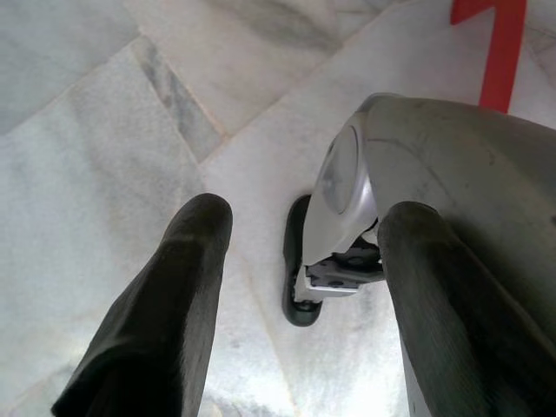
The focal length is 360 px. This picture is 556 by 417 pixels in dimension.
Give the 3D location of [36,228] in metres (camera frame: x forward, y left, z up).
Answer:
(0.553, 0.378, -0.030)

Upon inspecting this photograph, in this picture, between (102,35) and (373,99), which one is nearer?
(373,99)

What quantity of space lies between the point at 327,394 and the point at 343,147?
48.6cm

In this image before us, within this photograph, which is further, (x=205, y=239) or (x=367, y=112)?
(x=367, y=112)

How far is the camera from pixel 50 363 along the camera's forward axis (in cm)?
56.9

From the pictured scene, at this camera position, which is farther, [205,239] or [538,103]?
[538,103]

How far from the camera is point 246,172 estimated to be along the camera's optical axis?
21.74 inches

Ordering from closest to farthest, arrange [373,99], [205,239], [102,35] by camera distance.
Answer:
[205,239], [373,99], [102,35]

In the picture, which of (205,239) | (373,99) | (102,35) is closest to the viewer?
(205,239)

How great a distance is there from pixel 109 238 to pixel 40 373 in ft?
0.815

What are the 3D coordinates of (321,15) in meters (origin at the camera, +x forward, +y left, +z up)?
(0.536, -0.065, 0.296)

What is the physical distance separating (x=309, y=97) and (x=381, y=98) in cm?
34.9

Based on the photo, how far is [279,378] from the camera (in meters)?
0.577

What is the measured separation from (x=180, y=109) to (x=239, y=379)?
1.439 feet

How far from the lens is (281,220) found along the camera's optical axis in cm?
55.8

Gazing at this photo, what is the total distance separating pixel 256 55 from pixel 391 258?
51.5cm

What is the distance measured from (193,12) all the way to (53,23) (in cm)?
21.0

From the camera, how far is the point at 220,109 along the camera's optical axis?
1.786 ft

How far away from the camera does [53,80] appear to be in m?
0.538

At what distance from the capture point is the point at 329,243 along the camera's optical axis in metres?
0.287

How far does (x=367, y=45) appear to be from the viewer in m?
0.542

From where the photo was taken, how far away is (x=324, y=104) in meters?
0.546

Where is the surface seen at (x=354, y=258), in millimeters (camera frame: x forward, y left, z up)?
(296, -64, -41)
